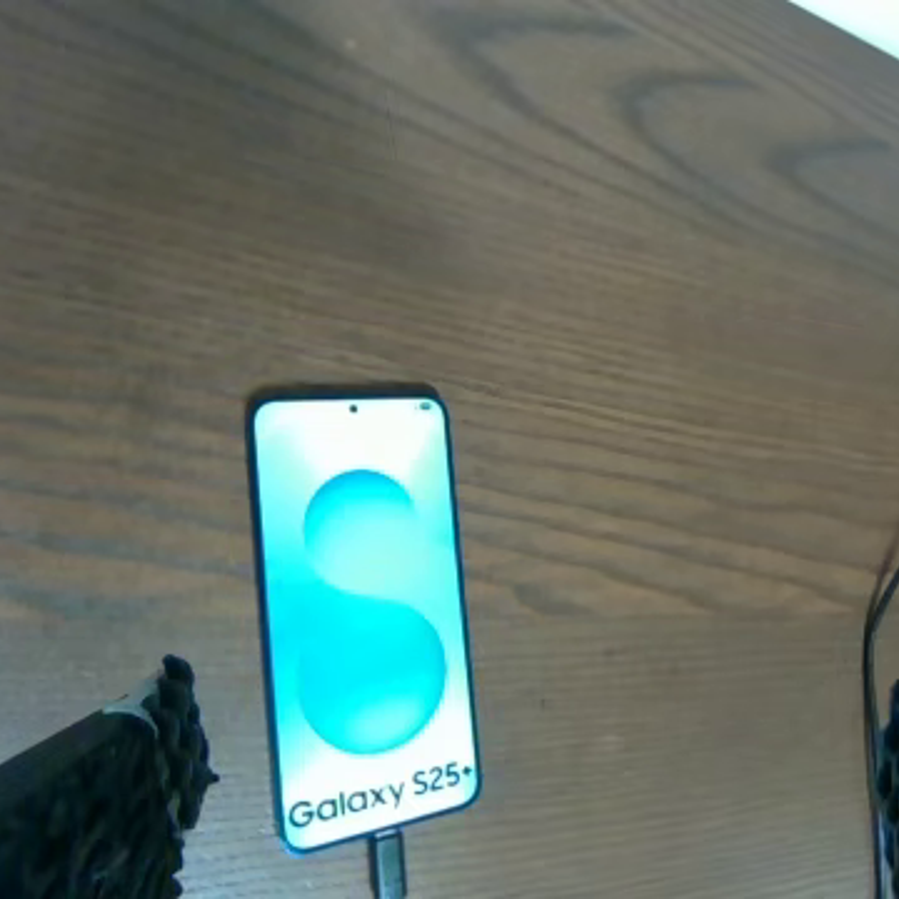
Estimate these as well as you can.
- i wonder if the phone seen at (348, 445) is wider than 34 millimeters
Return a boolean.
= True
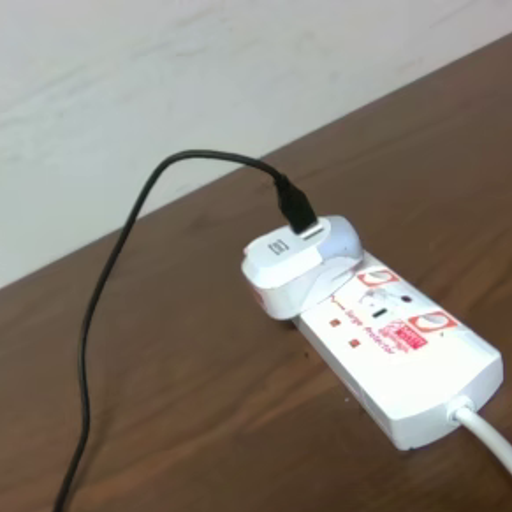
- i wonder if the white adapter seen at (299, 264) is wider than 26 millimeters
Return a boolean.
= True
